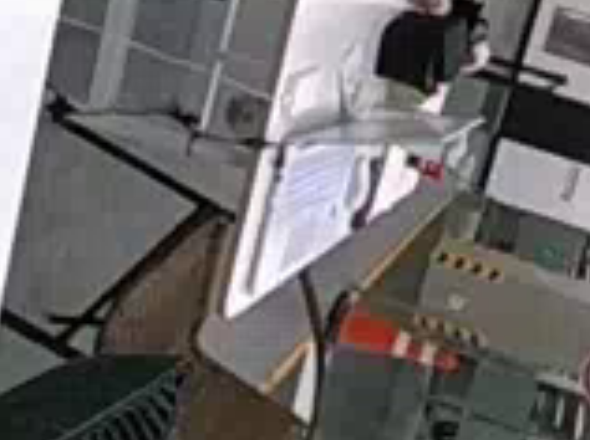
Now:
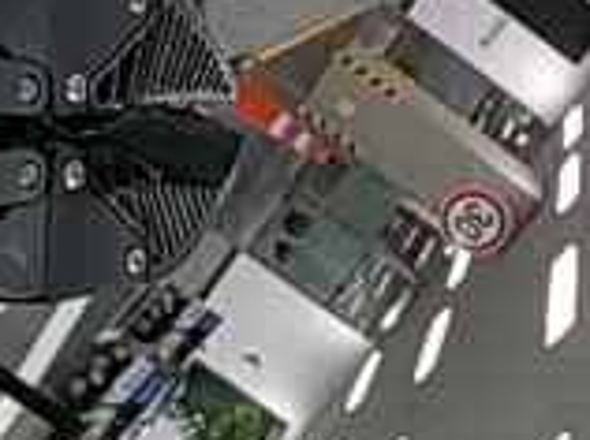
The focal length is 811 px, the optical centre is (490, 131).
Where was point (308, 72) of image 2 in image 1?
[410, 283]
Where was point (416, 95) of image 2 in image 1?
[518, 267]
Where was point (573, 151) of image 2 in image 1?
out of view
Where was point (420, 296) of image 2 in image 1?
out of view
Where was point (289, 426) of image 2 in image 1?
out of view
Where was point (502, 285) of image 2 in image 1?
out of view
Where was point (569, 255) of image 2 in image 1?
out of view
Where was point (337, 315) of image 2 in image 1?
out of view
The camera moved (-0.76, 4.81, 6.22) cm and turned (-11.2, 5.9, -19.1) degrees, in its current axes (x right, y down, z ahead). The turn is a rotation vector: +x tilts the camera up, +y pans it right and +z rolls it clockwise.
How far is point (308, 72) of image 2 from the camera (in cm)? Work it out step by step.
Same point in image 1: (410, 283)
Lens distortion: small
Without the rotation = (410, 283) rotated by (11.2, -5.9, 19.1) degrees = (308, 78)
Parallax in y = 78 − 72 = 6 px, too small to triangulate
Depth by eye ≈ 746.9 cm
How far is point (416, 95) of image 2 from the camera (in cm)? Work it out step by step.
Same point in image 1: (518, 267)
Lens distortion: small
Without the rotation = (518, 267) rotated by (11.2, -5.9, 19.1) degrees = (416, 98)
Parallax in y = 98 − 95 = 3 px, too small to triangulate
Depth by eye ≈ 819.3 cm
